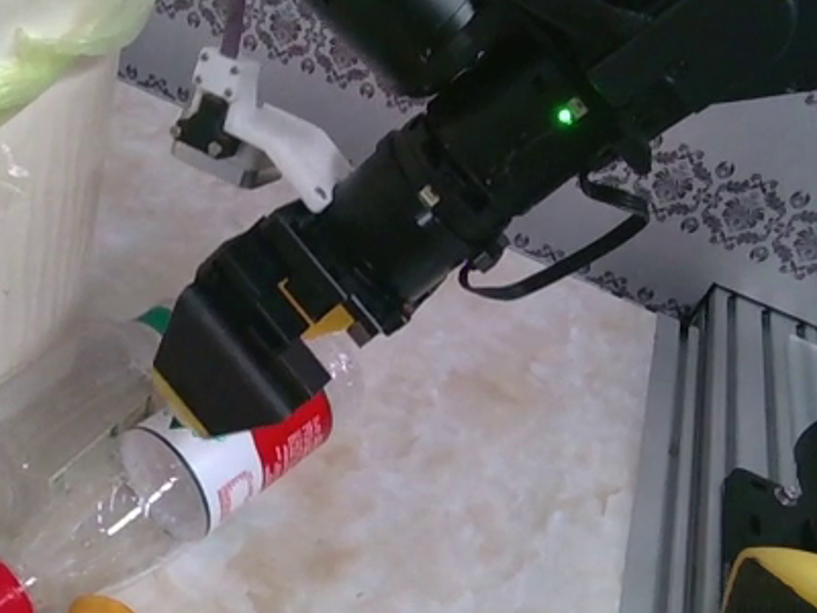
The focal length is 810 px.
**Relative to the bottle located at (143,497), does the gripper go away from or toward it when sliding slightly left in the camera's view?
a) away from b) toward**
b)

**If the robot kept only the right half of the image, would the bottle located at (143,497) still be visible?
a) no b) yes**
a)

